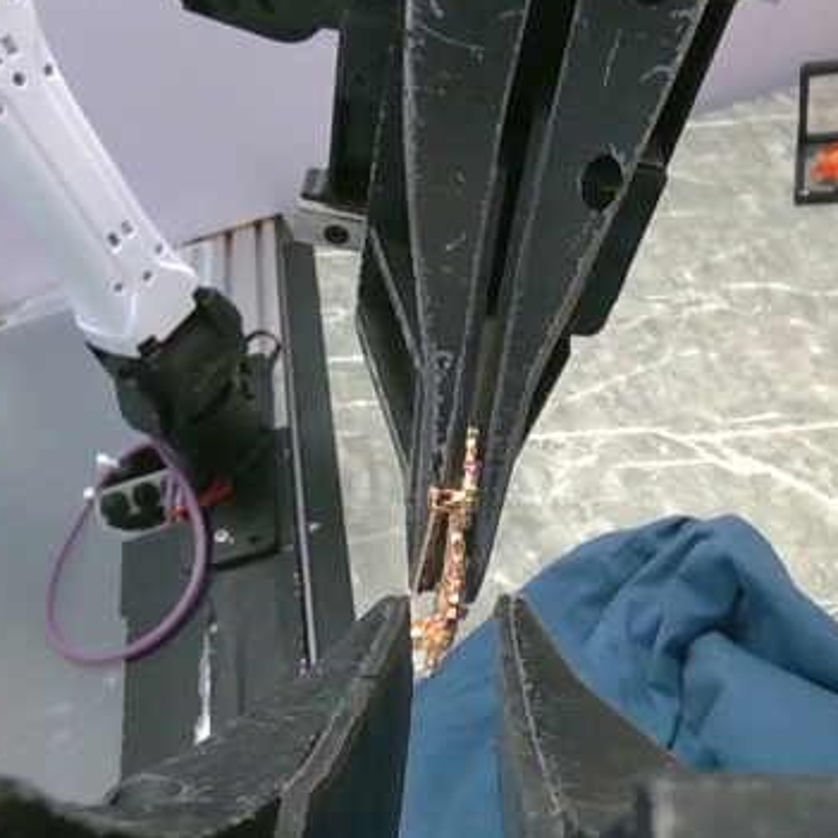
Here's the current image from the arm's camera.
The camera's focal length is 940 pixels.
### In this picture, the blue cloth garment at pixel (681, 614) is left of the gripper or right? Format: JSON
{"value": "right"}

### How far back from the lens is the blue cloth garment at pixel (681, 614), in mm? Format: JSON
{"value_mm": 475}

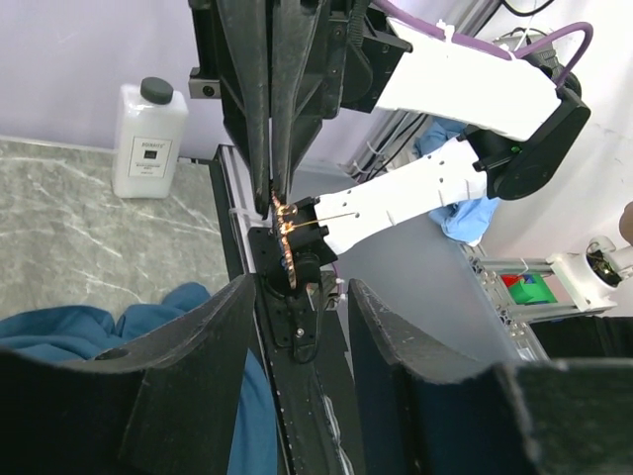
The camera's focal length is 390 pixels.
### In this picture, the white bottle at pixel (152, 109) is left of the gripper or right? Format: JSON
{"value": "left"}

### How far back from the lens is the blue cloth at pixel (62, 333), in mm? Format: JSON
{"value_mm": 396}

